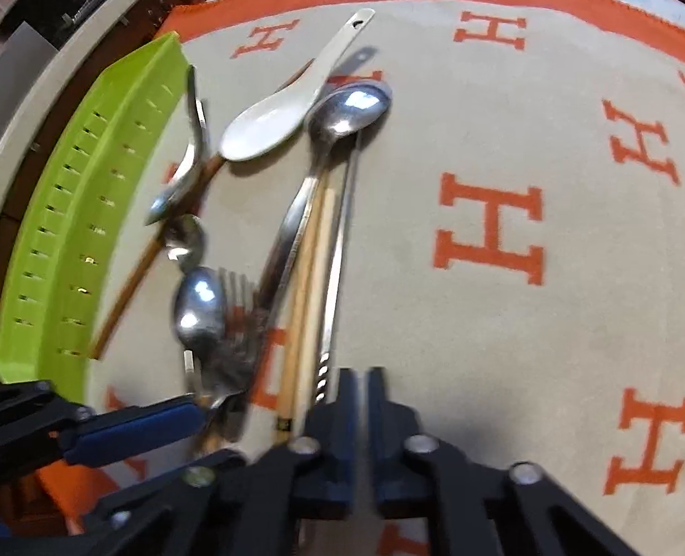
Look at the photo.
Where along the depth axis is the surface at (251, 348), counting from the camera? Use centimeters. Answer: 14.2 centimeters.
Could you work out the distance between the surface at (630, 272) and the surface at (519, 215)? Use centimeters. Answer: 5.8 centimeters.
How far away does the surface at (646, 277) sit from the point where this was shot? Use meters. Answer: 0.103 meters.
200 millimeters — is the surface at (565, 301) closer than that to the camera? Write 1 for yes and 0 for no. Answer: 1
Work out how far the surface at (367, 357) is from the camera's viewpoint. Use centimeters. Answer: 13.0 centimeters.
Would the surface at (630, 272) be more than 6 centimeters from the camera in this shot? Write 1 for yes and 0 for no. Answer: 1
